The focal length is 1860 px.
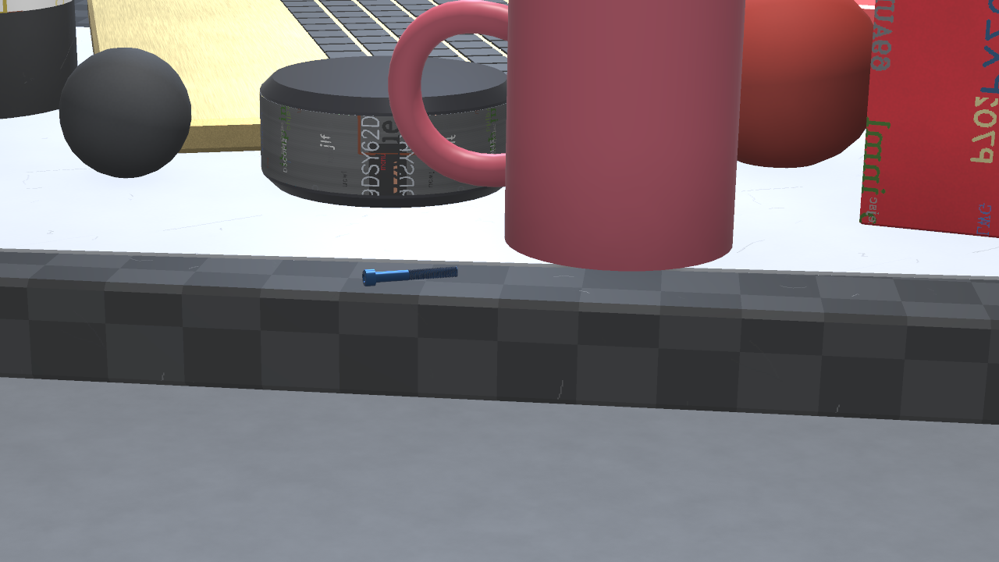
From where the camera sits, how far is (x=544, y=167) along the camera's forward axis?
520mm

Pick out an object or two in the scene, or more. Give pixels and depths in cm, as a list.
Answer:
- bolt (407, 275): 50.6 cm
- can (360, 137): 57.3 cm

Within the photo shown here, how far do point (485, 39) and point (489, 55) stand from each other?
0.046 m

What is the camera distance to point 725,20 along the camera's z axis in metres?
0.511

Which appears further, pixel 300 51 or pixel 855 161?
pixel 300 51

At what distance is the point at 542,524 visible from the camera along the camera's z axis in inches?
80.96

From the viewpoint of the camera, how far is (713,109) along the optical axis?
51.6 cm

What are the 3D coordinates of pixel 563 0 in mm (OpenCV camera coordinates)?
(17, -76, 503)

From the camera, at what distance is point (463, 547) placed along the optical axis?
78.51 inches

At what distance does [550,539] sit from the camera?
79.41 inches

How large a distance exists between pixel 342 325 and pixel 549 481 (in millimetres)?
1692

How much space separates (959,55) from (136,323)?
251mm

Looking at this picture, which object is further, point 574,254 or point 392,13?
point 392,13

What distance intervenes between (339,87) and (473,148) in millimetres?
47

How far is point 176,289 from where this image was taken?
50.3cm

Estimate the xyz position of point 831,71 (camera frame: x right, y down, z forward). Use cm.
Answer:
(10.9, -6.9, 60.9)

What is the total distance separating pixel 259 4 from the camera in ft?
3.028

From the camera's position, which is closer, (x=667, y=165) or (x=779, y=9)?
(x=667, y=165)
